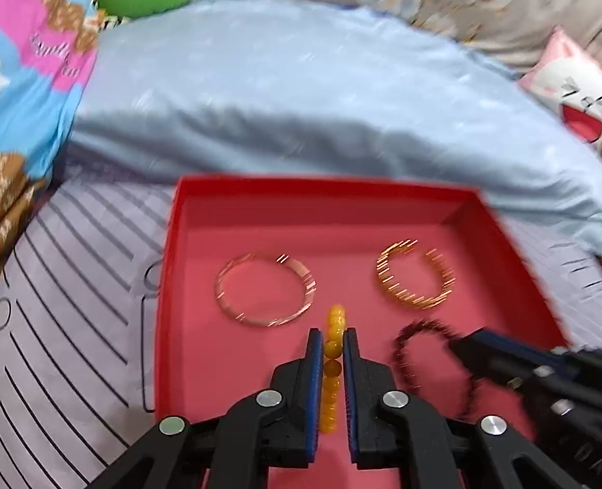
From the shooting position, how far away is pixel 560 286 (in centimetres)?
24.8

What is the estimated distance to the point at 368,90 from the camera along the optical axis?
0.381 m

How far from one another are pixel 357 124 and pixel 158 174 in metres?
0.227

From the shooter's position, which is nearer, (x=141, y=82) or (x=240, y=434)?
(x=240, y=434)

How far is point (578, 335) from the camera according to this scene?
0.684ft

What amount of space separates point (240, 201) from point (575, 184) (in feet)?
1.778

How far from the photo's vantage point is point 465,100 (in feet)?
1.541

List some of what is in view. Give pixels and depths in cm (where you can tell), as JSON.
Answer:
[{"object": "pale blue pillow", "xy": [332, 90], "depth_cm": 35.6}, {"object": "red tray", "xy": [167, 281], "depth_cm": 15.1}, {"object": "thin rose-gold bangle", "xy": [263, 289]}, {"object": "yellow bead bracelet", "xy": [335, 327]}, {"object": "pink cat cushion", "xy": [585, 100]}, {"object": "open gold cuff bangle", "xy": [416, 279]}]

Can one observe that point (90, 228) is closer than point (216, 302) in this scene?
No

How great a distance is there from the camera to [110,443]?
0.124 meters

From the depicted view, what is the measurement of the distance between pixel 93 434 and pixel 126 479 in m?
0.122

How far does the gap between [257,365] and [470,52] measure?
1.184 meters

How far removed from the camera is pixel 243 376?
6.49 inches

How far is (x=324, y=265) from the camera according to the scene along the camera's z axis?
8.80 inches

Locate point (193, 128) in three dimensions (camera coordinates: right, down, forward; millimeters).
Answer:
(-112, -119, 297)

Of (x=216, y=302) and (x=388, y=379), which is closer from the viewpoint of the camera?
(x=388, y=379)

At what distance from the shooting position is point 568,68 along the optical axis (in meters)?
0.644

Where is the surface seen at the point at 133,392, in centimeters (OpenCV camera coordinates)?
(-9.7, 8.1, 14.7)
